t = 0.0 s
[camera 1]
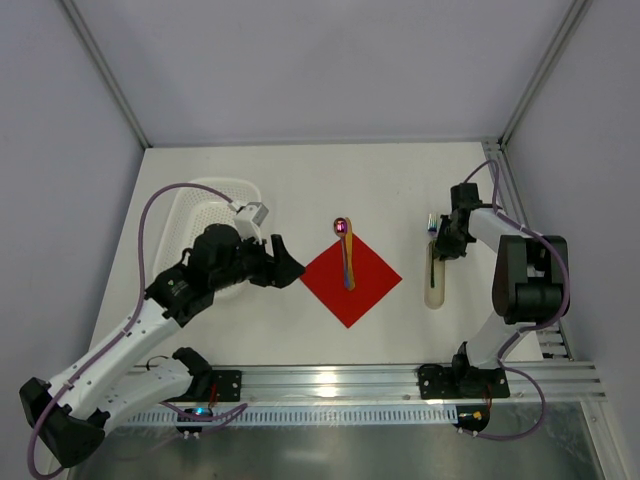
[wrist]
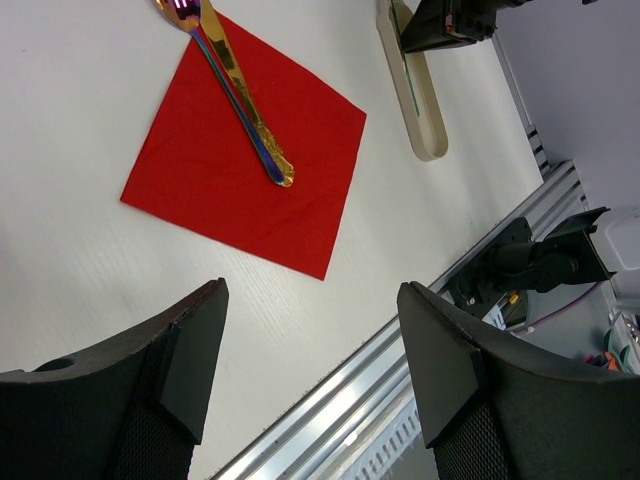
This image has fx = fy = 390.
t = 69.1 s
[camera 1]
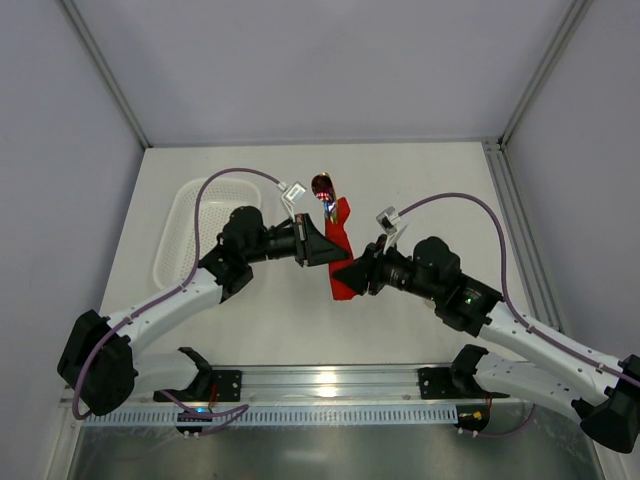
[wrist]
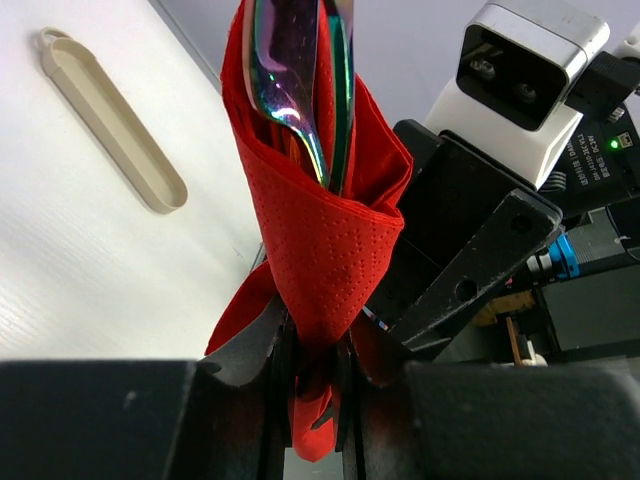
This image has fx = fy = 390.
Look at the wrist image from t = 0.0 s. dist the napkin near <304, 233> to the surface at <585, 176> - 0.597m
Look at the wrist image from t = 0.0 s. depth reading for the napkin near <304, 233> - 0.392m
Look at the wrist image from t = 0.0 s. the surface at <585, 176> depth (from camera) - 0.705m
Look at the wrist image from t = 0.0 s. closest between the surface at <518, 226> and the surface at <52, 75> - The surface at <52, 75>
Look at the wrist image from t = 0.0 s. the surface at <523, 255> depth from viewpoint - 0.487m
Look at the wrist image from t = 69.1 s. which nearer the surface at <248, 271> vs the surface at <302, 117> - The surface at <302, 117>
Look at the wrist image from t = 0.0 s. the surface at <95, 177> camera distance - 0.297m
